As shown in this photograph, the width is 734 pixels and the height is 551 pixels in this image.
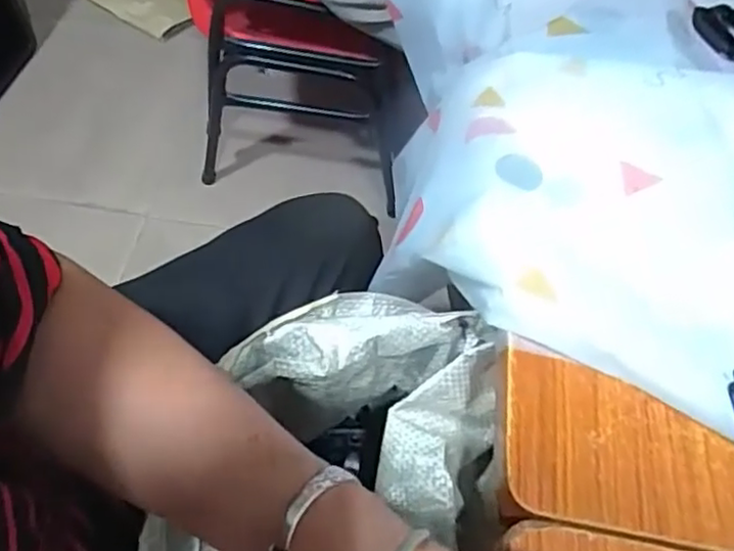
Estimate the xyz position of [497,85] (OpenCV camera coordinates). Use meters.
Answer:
(0.096, -0.145, 0.497)

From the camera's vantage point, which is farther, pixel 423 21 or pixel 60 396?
pixel 423 21

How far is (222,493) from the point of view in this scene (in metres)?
0.275

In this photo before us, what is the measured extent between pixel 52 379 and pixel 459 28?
46.6cm

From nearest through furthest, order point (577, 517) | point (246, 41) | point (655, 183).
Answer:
point (577, 517), point (655, 183), point (246, 41)

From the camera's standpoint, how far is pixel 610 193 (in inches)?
17.19

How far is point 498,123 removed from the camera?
473 mm

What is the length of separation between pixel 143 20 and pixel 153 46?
0.199 feet

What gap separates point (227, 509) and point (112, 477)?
0.192 ft

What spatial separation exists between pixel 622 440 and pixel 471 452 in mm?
135

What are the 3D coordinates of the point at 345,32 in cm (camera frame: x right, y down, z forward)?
(-3.1, -32.4, 84.8)

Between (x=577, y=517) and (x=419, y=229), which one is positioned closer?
(x=577, y=517)

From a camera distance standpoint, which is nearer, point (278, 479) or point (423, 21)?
point (278, 479)

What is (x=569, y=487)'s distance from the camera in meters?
0.357

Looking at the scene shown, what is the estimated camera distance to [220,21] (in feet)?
2.911

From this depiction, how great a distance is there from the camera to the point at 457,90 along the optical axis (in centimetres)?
52.8

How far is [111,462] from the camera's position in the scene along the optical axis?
0.289 m

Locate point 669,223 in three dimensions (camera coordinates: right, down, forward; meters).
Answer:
(0.183, -0.034, 0.427)

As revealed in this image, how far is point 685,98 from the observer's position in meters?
0.454

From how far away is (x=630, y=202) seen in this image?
0.435 m

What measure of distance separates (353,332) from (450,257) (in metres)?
0.081

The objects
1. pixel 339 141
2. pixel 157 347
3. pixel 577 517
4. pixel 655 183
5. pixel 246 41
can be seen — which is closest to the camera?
pixel 157 347

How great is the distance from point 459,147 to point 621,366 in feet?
0.598
